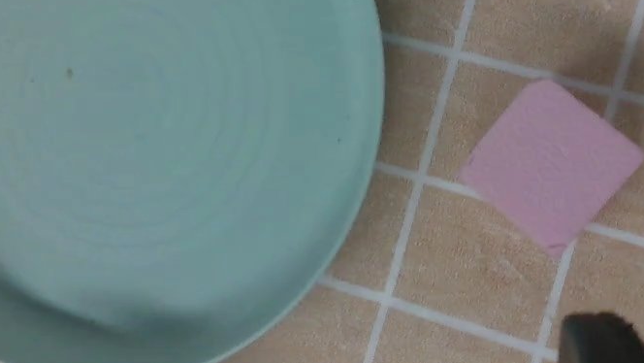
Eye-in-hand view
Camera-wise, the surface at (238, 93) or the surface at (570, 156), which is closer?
the surface at (570, 156)
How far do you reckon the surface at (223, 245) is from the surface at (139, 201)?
1.3 in
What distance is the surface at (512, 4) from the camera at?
10.3 in
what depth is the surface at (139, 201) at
11.5 in
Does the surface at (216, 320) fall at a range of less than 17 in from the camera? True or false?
true
